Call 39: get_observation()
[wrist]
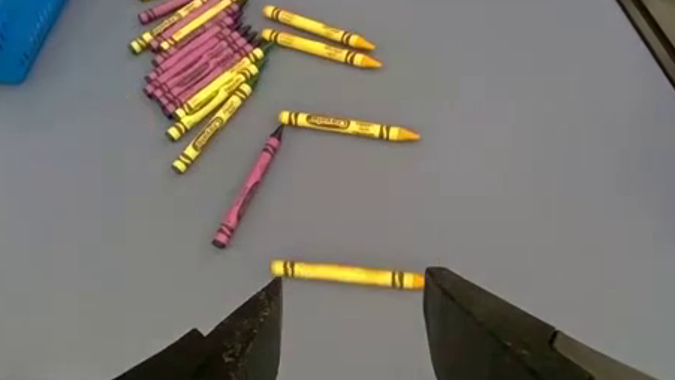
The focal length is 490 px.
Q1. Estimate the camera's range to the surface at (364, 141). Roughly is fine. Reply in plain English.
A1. 12in.

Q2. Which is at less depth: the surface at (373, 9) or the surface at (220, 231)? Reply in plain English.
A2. The surface at (220, 231) sits closer.

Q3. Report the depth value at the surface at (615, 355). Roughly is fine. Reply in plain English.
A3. I'd say 10in.

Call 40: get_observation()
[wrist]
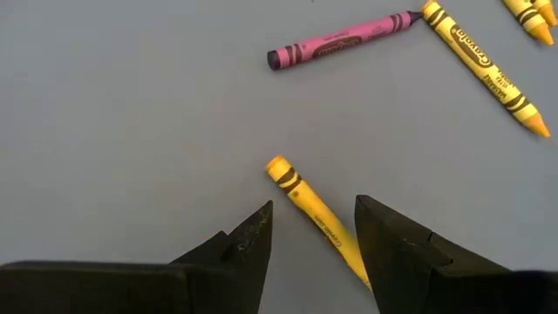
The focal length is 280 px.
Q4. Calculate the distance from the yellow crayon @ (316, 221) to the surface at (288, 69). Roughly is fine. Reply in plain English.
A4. Best guess: 3in.

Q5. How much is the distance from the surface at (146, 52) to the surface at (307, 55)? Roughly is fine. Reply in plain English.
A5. Just about 3in.

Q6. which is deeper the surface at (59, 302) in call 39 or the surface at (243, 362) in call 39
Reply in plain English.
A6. The surface at (59, 302) in call 39, I'd say.

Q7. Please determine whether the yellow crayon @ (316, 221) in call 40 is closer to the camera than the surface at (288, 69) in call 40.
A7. Yep.

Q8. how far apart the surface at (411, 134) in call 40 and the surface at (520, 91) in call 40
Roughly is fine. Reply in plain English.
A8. Around 3in, point to point.

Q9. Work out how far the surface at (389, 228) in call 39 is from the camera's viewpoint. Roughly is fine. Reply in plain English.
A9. Depth: 11in.

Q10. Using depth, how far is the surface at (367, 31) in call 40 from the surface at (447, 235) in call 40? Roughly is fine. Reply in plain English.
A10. Somewhere around 4in.

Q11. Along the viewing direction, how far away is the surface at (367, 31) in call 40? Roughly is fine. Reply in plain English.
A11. About 5in from the camera.

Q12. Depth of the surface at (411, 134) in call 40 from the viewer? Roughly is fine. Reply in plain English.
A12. Its depth is about 5in.

